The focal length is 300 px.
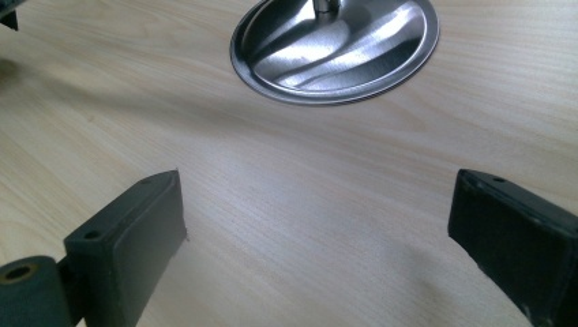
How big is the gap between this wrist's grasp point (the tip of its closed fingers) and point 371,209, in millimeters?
43

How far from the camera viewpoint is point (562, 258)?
59 millimetres

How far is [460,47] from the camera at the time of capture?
0.18m

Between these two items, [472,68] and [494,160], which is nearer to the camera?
[494,160]

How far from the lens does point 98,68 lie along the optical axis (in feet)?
0.81

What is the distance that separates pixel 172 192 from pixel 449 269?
0.363 ft

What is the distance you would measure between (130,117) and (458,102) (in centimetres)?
20.8

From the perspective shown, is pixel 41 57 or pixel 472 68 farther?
pixel 41 57

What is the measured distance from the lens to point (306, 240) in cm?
13.8

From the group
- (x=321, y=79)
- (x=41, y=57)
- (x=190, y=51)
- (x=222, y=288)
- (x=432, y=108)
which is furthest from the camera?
(x=41, y=57)

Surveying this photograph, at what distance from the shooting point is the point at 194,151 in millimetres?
178

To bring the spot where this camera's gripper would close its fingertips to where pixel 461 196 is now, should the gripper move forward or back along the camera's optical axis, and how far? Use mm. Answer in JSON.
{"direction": "back", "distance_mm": 26}

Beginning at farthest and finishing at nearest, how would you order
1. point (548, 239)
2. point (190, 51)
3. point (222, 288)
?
point (190, 51)
point (222, 288)
point (548, 239)

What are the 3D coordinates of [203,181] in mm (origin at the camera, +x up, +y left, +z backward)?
(-10, 47, -165)

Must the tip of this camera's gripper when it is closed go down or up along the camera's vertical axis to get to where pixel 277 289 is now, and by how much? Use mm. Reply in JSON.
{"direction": "down", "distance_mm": 48}

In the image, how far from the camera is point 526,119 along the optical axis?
14.9cm

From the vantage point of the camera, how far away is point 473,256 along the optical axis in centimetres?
8.5

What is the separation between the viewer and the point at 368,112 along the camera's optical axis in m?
0.17

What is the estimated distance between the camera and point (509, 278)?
0.07 meters

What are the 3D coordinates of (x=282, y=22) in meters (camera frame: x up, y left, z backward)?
(0.107, 0.004, -0.224)

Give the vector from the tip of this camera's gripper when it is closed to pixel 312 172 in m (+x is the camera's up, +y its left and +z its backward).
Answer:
(0.002, -0.004, -0.044)

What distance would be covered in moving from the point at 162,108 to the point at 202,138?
1.82 inches

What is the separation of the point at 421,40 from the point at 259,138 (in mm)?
121

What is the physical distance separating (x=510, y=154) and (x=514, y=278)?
9.3cm

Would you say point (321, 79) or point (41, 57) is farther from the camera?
point (41, 57)

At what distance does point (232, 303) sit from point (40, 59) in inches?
11.74

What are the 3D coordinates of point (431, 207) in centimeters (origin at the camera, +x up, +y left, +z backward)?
(-2.0, -6.5, -13.5)
